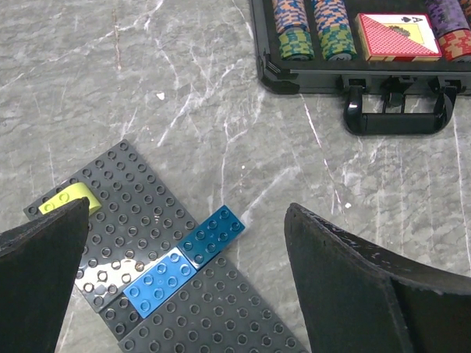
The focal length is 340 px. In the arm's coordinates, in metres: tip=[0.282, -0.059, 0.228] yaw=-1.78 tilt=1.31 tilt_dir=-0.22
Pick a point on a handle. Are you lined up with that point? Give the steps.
Handle: pixel (366, 123)
Spot straight below the gripper: (177, 266)
Gap right in the picture ≈ 0.220 m
Gap up in the picture ≈ 0.172 m
Picture right, in the arm's axes = (cos(yaw), sin(yaw)) = (cos(-1.78), sin(-1.78)) = (-0.208, -0.978)
Picture up, in the arm's axes = (-sin(yaw), cos(yaw)) = (0.978, -0.208)
Move = gap right × picture right + gap up × picture up = 0.220 × (-0.208, -0.978) + 0.172 × (0.978, -0.208) = (0.122, -0.251) m
Goal = tip + move = (0.282, -0.059) + (0.122, -0.251) = (0.404, -0.310) m
Distance to move = √(0.122² + (-0.251)²) = 0.279 m
Lined up (within 0.02 m)? 0.279 ≥ 0.02, so no
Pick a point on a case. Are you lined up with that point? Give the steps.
Case: pixel (442, 79)
Spot straight below the gripper: (177, 266)
Gap right in the picture ≈ 0.310 m
Gap up in the picture ≈ 0.222 m
Picture right, in the arm's axes = (cos(yaw), sin(yaw)) = (cos(-1.78), sin(-1.78)) = (-0.208, -0.978)
Picture up, in the arm's axes = (-sin(yaw), cos(yaw)) = (0.978, -0.208)
Move = gap right × picture right + gap up × picture up = 0.310 × (-0.208, -0.978) + 0.222 × (0.978, -0.208) = (0.153, -0.349) m
Goal = tip + move = (0.282, -0.059) + (0.153, -0.349) = (0.435, -0.408) m
Distance to move = √(0.153² + (-0.349)²) = 0.381 m
Lined up (within 0.02 m)? 0.381 ≥ 0.02, so no
